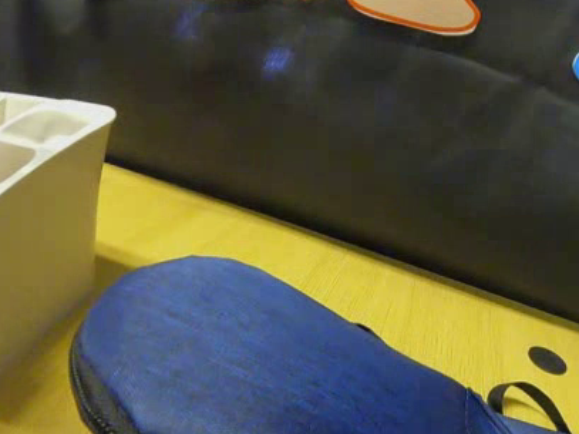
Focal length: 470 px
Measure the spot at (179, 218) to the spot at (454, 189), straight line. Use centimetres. The straight-line distance between the spot at (179, 218) and the spot at (454, 189) is 36.0 cm.
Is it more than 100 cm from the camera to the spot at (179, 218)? no
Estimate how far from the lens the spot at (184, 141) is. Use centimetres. From the lens, the spot at (184, 141) is about 66.3 cm away.
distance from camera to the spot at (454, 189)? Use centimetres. Looking through the camera, the spot at (454, 189) is about 54.5 cm away.
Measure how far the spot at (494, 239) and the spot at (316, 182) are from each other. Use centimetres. Straight-line distance, the spot at (494, 239) to the spot at (316, 182): 25.0 cm.
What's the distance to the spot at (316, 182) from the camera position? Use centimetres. The z-distance from the camera to the spot at (316, 182) is 61.2 cm.
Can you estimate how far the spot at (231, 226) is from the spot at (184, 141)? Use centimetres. The segment joining the spot at (184, 141) and the spot at (231, 226) has a length of 17.1 cm.
